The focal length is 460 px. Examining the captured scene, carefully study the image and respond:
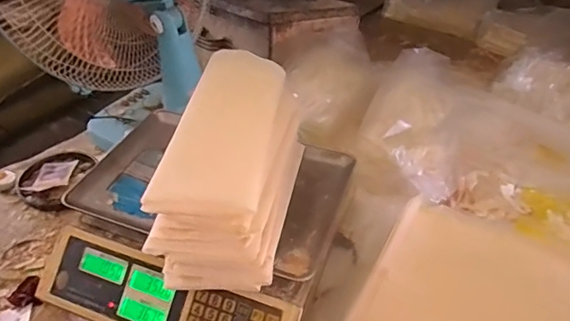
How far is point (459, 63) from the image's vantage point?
114.8 centimetres

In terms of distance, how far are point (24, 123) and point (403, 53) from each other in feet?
4.600

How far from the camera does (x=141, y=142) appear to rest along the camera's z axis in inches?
26.82

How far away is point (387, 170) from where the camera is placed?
0.707 meters

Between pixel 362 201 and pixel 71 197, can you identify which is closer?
pixel 71 197

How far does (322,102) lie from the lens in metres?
0.802

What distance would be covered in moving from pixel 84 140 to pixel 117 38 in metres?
0.236

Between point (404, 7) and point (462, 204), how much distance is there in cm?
78.3

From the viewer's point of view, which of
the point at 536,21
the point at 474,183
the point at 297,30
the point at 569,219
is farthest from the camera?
the point at 536,21

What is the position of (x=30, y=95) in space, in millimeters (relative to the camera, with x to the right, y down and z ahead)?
(-917, -234, 1661)

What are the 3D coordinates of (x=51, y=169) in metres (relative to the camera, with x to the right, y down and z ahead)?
(-0.422, 0.016, 0.833)

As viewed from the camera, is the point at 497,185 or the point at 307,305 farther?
the point at 497,185

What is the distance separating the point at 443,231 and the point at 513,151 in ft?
0.956

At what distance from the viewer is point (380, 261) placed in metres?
0.582

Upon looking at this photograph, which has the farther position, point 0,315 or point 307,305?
point 0,315

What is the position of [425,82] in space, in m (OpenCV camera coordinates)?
(0.245, -0.136, 0.806)

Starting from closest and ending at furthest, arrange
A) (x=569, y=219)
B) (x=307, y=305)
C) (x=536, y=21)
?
1. (x=307, y=305)
2. (x=569, y=219)
3. (x=536, y=21)

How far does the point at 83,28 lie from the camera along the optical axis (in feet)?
2.492

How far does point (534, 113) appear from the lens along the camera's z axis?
2.919 ft

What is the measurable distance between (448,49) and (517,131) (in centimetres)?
40.6

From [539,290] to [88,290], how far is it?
553mm

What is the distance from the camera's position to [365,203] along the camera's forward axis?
0.714 meters

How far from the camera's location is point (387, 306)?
1.750 ft
